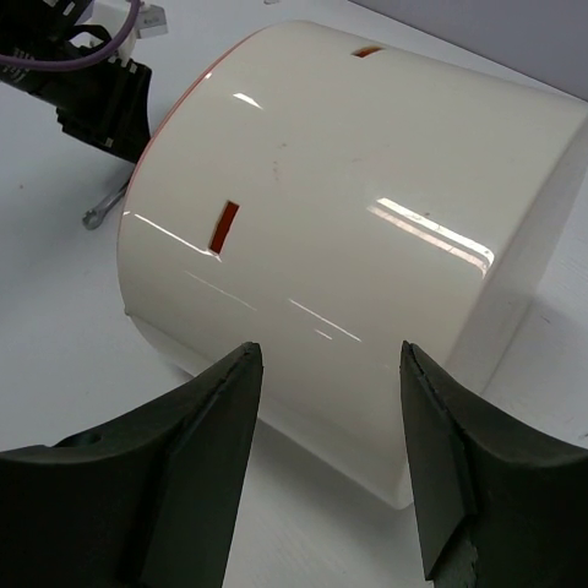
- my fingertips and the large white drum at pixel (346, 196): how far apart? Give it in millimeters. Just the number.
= 69
